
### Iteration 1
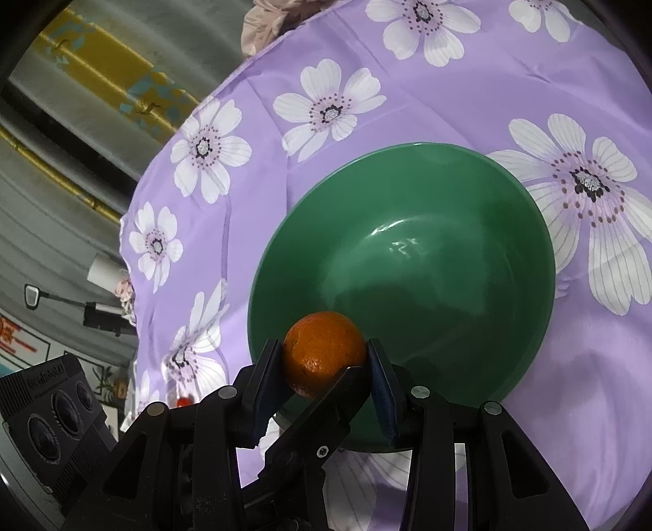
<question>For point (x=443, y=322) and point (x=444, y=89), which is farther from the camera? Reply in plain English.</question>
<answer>I think point (x=444, y=89).</answer>
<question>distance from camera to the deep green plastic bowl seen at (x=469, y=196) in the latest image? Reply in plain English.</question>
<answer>Roughly 14.7 centimeters.</answer>

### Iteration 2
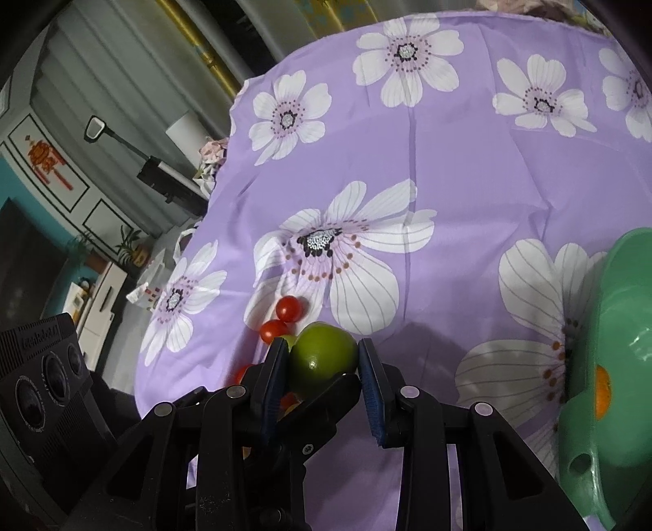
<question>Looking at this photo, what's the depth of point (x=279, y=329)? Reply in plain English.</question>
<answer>Roughly 23.2 centimeters.</answer>
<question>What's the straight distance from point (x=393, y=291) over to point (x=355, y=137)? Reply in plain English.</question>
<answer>Around 32.8 centimeters.</answer>

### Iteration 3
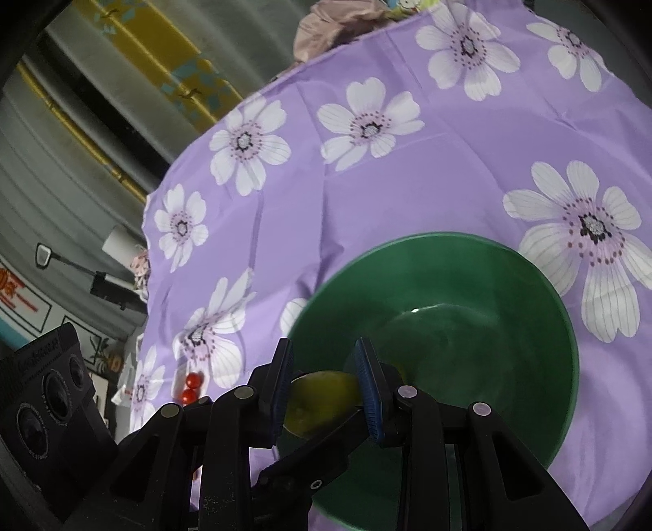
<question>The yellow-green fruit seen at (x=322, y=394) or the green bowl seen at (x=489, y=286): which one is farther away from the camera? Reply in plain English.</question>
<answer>The green bowl, it's more distant.</answer>
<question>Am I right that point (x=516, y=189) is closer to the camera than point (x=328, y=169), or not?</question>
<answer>Yes.</answer>
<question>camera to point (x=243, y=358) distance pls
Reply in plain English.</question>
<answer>About 31.2 centimeters.</answer>
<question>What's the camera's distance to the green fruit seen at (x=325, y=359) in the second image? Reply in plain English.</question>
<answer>It's about 10.0 centimeters away.</answer>

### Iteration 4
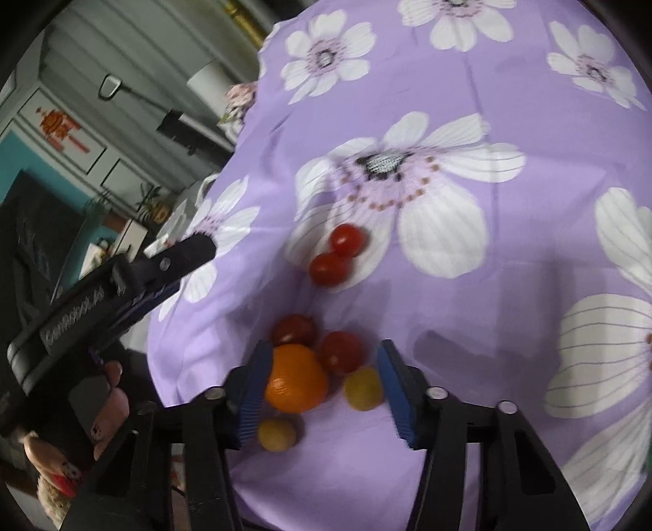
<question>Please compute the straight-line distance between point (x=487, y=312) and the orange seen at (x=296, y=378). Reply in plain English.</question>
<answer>approx 11.9 centimeters</answer>
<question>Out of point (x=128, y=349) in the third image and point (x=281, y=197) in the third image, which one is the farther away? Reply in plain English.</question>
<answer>Point (x=128, y=349) in the third image, it's more distant.</answer>
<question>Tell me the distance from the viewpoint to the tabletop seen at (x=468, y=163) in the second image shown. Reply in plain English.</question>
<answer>The tabletop seen at (x=468, y=163) in the second image shown sits about 25.1 centimeters away.</answer>
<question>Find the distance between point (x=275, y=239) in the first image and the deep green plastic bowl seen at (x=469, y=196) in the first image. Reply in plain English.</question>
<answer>Roughly 15.2 centimeters in a straight line.</answer>
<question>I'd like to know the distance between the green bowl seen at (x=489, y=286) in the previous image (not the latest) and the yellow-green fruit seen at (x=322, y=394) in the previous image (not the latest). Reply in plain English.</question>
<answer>roughly 13.7 centimeters</answer>
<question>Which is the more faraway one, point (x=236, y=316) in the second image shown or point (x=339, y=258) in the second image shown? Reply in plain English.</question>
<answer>It would be point (x=236, y=316) in the second image shown.</answer>
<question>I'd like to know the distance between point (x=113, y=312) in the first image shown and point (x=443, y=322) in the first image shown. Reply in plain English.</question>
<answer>It's about 159.6 centimeters.</answer>
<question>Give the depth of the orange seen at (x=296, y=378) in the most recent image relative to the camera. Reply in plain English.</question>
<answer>Looks like 13.2 centimeters.</answer>
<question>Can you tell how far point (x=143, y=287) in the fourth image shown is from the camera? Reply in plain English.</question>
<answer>Close to 7.3 centimeters.</answer>
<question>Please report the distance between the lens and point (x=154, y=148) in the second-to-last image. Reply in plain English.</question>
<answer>The depth is 76.0 centimeters.</answer>
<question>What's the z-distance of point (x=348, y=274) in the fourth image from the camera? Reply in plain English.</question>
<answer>About 19.0 centimeters from the camera.</answer>
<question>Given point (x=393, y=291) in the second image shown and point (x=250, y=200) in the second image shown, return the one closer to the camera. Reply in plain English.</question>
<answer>The nearer one is point (x=393, y=291) in the second image shown.</answer>
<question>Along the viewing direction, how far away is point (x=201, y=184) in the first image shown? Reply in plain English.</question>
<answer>Maybe 49.8 centimeters.</answer>
